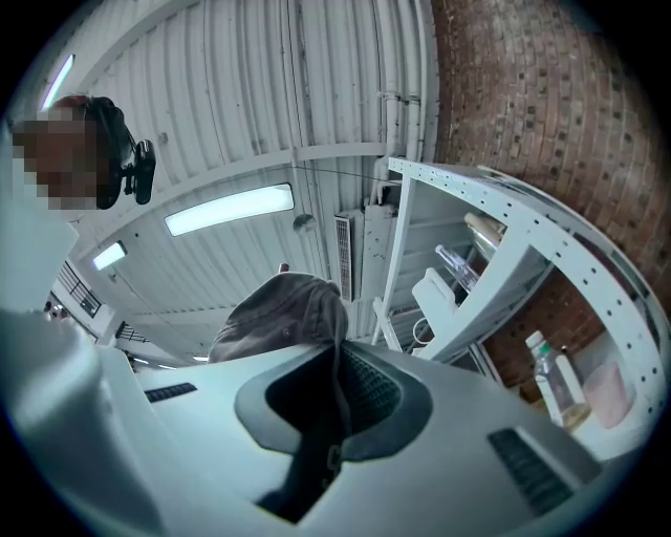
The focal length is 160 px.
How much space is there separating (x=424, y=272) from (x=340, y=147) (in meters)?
1.11

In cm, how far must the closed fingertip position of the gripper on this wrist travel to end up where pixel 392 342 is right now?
102.4

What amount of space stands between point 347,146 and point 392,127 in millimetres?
381

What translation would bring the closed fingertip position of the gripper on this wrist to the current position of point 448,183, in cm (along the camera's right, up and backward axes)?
(29.4, 26.2, -21.5)

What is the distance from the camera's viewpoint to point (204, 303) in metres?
2.25

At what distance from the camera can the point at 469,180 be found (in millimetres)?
259

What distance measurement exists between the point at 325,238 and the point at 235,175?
1152 millimetres

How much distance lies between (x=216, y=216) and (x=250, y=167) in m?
0.48

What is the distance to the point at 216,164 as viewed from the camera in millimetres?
1107

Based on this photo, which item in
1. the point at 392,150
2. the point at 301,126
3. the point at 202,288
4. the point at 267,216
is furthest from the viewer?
the point at 202,288

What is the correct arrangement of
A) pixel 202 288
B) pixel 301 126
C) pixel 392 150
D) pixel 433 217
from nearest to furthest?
1. pixel 433 217
2. pixel 392 150
3. pixel 301 126
4. pixel 202 288

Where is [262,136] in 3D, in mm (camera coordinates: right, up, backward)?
(-606, 1093, -1052)

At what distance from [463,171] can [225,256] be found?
2.32 m

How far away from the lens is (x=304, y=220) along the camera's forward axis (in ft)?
3.99

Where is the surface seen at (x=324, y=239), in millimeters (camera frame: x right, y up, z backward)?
(-115, 309, -1844)

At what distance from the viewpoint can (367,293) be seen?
2.10 metres

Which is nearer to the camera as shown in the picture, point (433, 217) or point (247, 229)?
point (433, 217)

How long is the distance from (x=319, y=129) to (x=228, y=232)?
55.27 inches

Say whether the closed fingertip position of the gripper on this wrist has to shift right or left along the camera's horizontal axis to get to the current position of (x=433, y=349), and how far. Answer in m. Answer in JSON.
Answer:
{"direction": "right", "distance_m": 0.382}

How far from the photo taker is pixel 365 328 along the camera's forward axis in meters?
3.53

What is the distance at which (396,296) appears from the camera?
966mm

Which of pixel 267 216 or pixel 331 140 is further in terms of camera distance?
pixel 267 216

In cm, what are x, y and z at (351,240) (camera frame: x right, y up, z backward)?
(17.8, 25.6, -158.9)

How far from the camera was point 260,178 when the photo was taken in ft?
4.22

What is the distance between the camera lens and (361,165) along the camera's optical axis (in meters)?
1.35

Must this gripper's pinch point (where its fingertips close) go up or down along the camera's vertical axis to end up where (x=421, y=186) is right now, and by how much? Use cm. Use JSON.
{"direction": "up", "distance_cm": 35.3}

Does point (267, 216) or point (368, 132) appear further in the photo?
point (267, 216)
